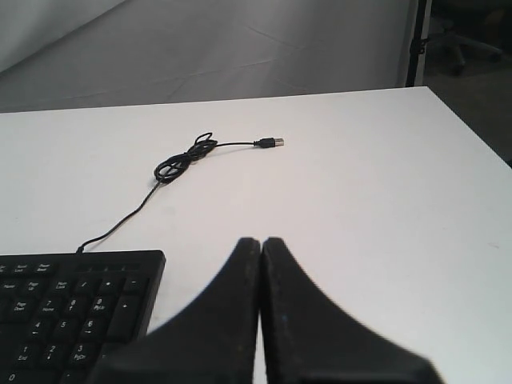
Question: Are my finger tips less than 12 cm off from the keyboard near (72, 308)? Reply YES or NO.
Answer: NO.

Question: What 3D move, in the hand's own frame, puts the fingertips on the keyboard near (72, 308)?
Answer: Left 13.9 cm / down 12.7 cm / forward 15.0 cm.

